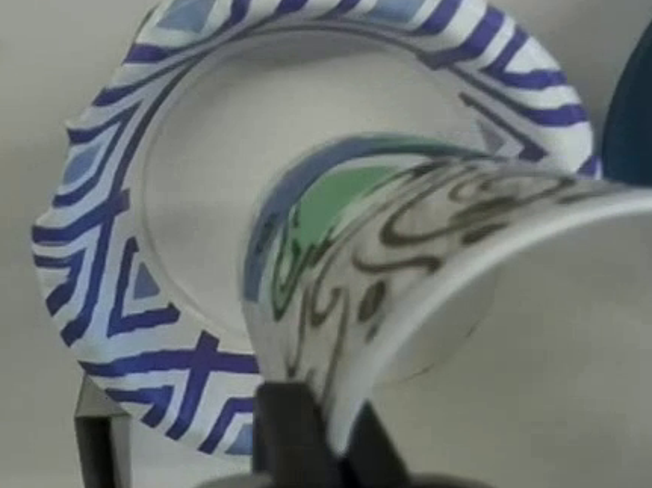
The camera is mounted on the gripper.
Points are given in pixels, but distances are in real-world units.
point 49,469 to point 561,333 straight line: 35.7 centimeters
point 624,278 depth (from camera): 22.2 centimeters
distance between point 624,278 and point 381,481: 9.7 centimeters
